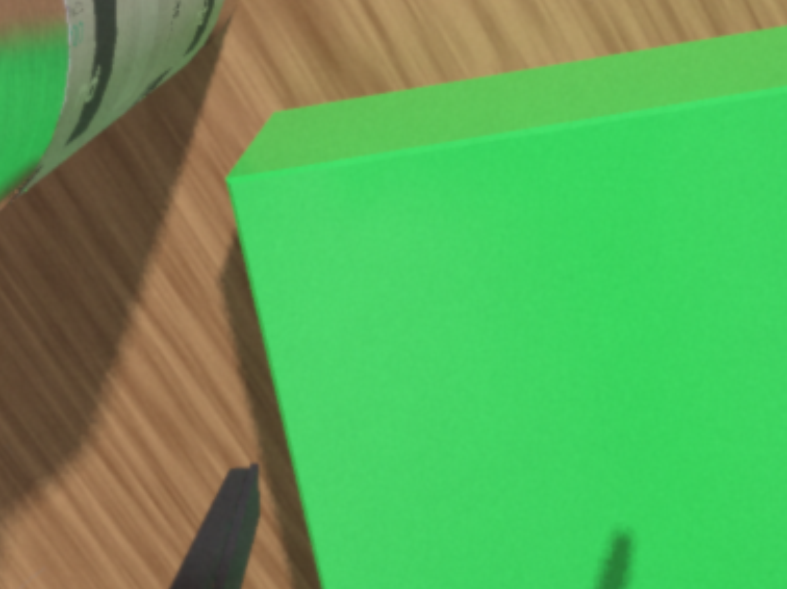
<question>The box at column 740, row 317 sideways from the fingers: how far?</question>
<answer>3.5 cm right, roughly.</answer>
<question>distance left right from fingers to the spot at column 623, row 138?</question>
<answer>1.7 cm right.</answer>
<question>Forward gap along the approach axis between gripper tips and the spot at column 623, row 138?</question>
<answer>Still 5.1 cm.</answer>
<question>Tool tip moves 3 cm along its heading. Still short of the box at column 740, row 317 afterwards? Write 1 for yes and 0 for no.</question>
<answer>1</answer>
